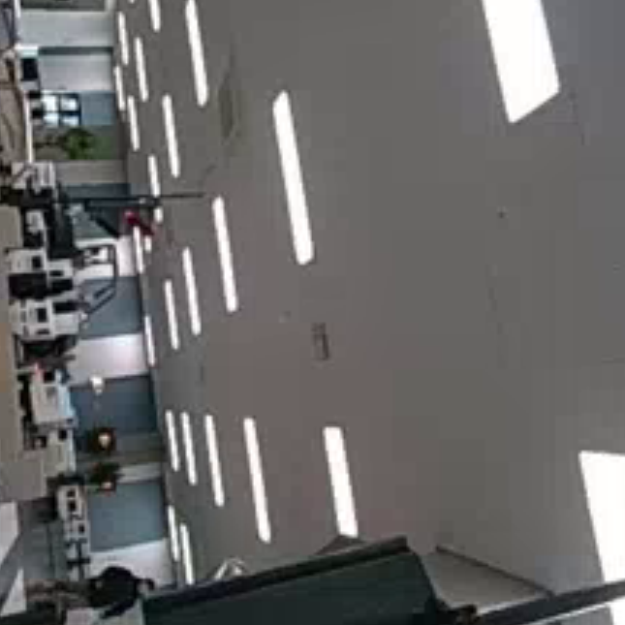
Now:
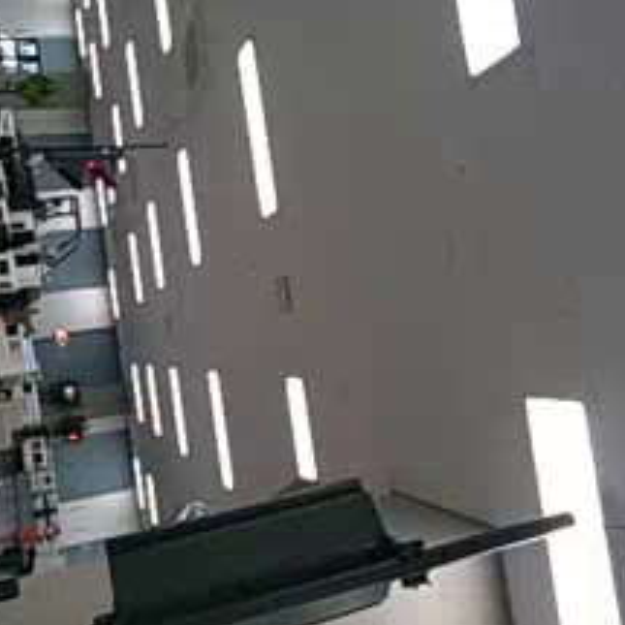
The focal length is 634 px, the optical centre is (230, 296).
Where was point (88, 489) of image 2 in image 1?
[121, 539]
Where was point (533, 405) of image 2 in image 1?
[589, 461]
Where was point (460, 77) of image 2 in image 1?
[498, 123]
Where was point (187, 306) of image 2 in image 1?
[223, 353]
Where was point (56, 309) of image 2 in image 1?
[92, 356]
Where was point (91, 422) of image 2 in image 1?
[125, 471]
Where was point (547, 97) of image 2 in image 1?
[591, 142]
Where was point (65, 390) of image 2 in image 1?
[100, 438]
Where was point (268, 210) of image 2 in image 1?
[305, 257]
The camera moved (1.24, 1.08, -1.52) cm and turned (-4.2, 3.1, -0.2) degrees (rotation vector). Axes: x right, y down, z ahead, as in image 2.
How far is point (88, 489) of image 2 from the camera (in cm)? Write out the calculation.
In image 1: (121, 539)
Lens distortion: small
With the camera's turn undone = (121, 539) rotated by (4.2, -3.1, 0.2) degrees = (88, 489)
Shift in x = 88 - 88 = 0 px, too small to triangulate
Depth by eye ~ 1478.3 cm
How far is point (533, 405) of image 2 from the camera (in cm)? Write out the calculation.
In image 1: (589, 461)
Lens distortion: small
With the camera's turn undone = (589, 461) rotated by (4.2, -3.1, 0.2) degrees = (539, 409)
Shift in x = 539 - 533 = 6 px, too small to triangulate
Depth by eye ~ 220.4 cm
